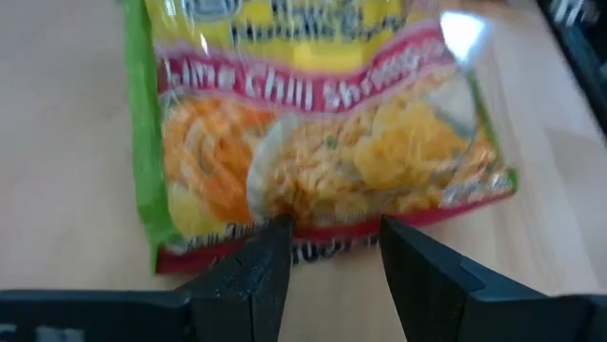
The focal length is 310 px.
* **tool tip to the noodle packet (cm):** 4
